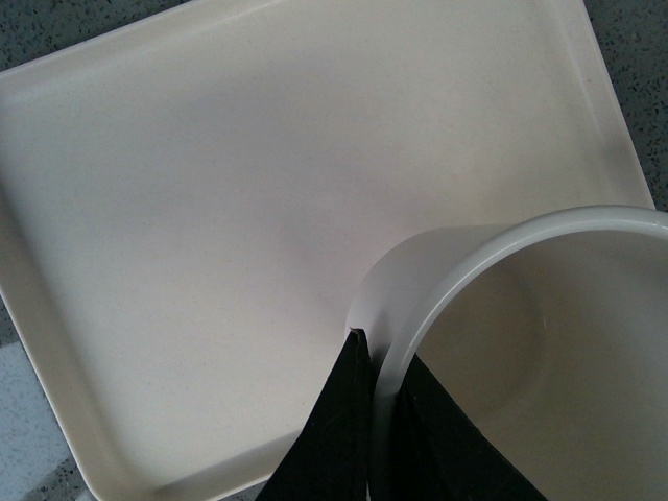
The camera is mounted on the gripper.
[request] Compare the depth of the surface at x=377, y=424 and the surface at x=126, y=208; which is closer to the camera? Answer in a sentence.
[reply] The surface at x=377, y=424 is nearer the lens.
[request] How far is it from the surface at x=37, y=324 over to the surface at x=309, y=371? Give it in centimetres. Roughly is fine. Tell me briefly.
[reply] Best guess: 13 cm.
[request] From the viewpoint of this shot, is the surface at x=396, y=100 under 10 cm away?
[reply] No.
